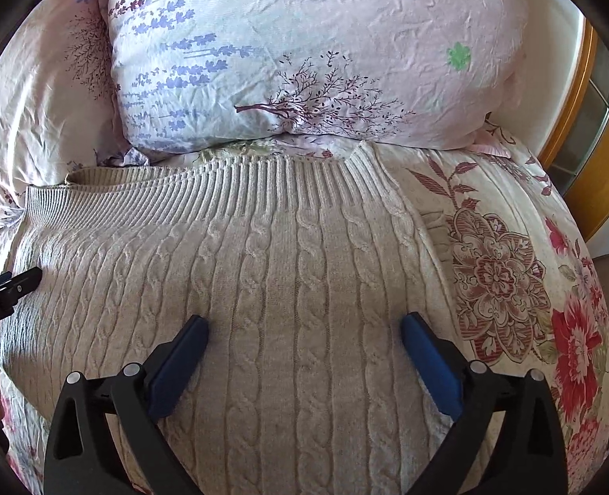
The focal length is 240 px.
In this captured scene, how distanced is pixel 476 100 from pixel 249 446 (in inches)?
10.97

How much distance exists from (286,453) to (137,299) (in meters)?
0.109

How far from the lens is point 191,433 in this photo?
73 millimetres

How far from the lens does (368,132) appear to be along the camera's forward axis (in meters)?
0.197

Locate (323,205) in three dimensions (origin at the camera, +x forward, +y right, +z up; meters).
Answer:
(0.153, 0.012, 0.027)

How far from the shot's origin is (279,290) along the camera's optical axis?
0.117m

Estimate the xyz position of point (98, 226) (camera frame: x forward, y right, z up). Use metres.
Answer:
(0.152, -0.175, 0.018)

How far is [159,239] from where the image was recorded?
0.458 feet

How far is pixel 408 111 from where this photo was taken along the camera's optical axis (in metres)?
0.161

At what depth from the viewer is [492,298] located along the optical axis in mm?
131

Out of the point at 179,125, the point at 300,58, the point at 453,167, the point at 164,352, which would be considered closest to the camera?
the point at 164,352

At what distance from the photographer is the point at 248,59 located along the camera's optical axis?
5.03 inches

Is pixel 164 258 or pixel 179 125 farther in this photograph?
pixel 179 125

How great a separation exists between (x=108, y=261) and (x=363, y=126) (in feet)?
0.737

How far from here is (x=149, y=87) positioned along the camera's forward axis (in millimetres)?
141

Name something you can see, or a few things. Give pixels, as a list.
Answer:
- floral bedspread (522, 270)

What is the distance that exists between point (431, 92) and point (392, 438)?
0.217 m

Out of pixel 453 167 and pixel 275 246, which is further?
pixel 453 167
